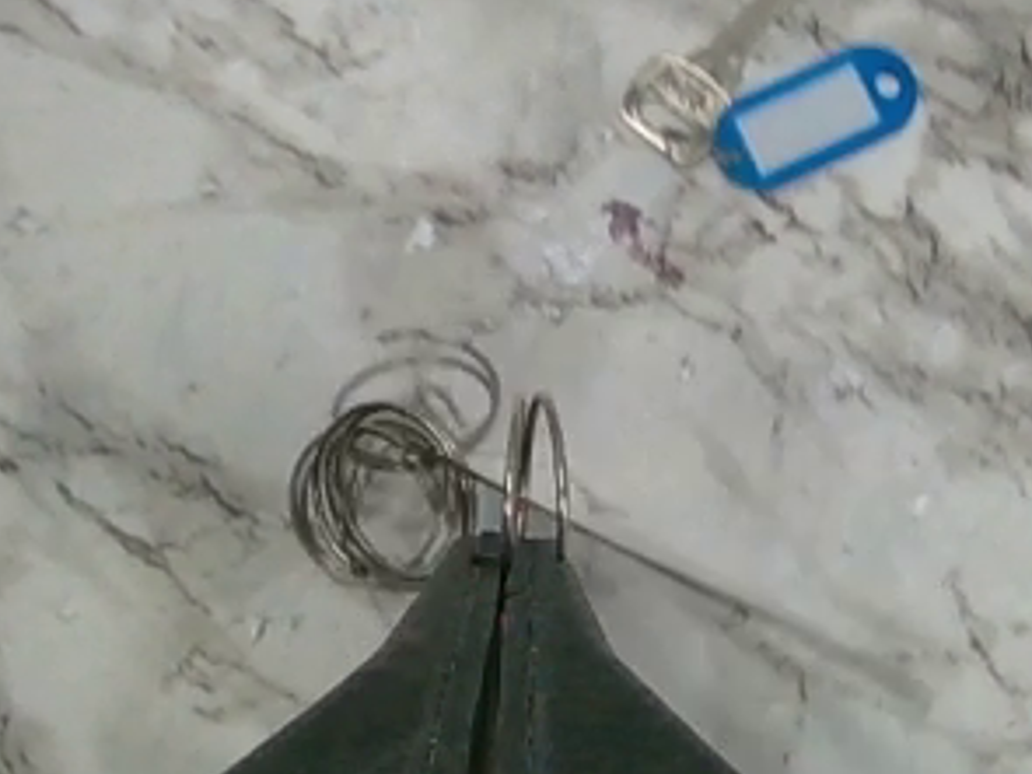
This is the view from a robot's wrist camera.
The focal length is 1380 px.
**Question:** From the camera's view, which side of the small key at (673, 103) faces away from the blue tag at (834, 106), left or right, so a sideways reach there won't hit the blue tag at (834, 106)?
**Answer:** Left.

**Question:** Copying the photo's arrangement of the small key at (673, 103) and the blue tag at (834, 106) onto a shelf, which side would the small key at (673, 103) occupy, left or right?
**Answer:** Left.

